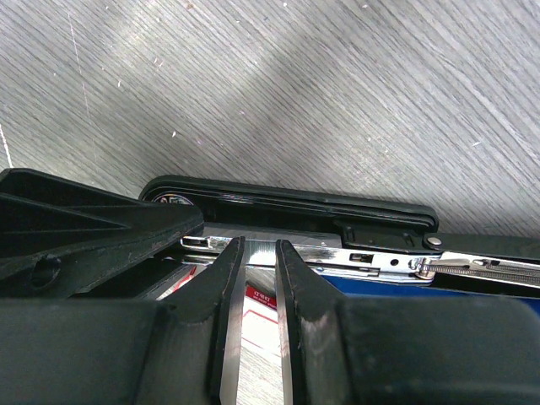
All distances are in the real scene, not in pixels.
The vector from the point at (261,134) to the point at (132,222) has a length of 7.2 cm.
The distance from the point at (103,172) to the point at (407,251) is 16.1 cm.
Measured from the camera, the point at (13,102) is 17.0 cm away.
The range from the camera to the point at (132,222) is 13.4 cm.
